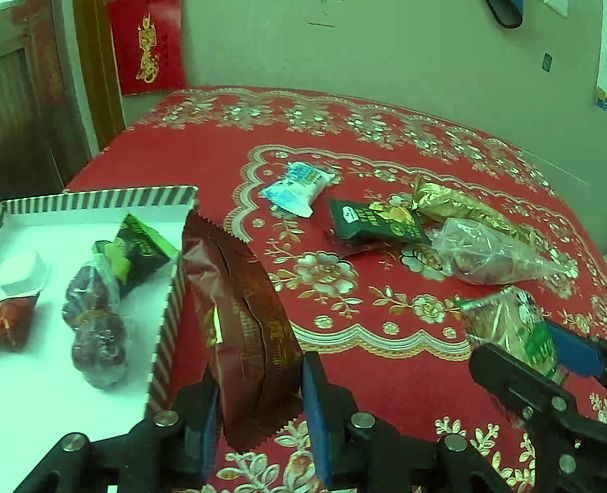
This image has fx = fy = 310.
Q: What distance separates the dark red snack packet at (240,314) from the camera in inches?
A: It's roughly 3.7 inches from the lens.
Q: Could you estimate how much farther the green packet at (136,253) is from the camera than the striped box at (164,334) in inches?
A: Close to 1.5 inches.
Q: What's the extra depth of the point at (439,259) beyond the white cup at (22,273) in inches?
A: 4.0 inches more distance.
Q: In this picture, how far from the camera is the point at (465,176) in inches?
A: Looks like 16.6 inches.
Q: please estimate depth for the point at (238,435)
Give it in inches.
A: The depth is 3.3 inches.
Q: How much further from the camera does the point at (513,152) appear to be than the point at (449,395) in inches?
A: Roughly 16.7 inches farther from the camera.
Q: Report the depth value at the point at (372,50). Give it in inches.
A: The camera is 21.7 inches from the point at (372,50).
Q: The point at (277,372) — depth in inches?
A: About 3.8 inches.
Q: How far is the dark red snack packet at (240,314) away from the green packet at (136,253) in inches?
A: Somewhere around 5.2 inches.
